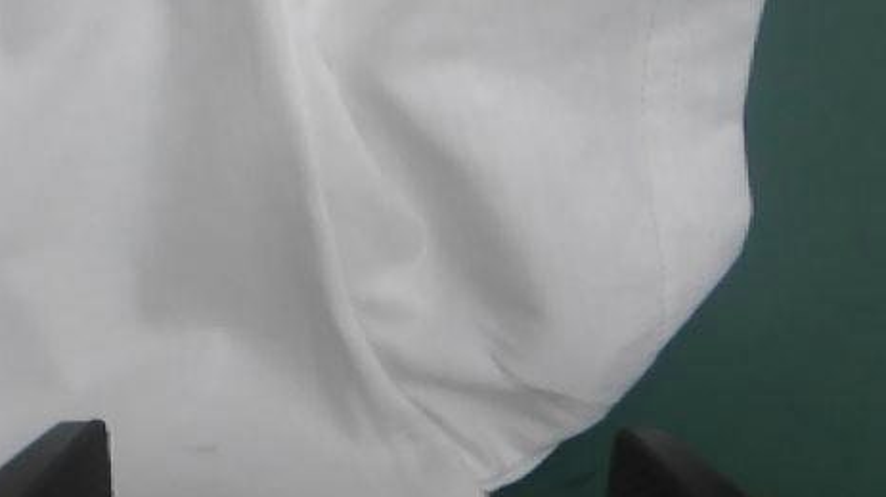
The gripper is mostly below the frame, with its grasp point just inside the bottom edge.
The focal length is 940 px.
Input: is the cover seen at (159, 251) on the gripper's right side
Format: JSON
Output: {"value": false}
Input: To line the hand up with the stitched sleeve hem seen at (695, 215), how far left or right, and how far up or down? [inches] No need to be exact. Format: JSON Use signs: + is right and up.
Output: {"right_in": 3, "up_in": 0}
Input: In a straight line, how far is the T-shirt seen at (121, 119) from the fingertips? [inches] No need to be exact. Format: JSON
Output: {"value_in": 5}
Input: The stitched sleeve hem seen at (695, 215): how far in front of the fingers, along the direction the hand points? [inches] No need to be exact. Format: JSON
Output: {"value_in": 3}
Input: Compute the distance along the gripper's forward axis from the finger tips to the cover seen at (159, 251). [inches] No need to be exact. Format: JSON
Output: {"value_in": 4}
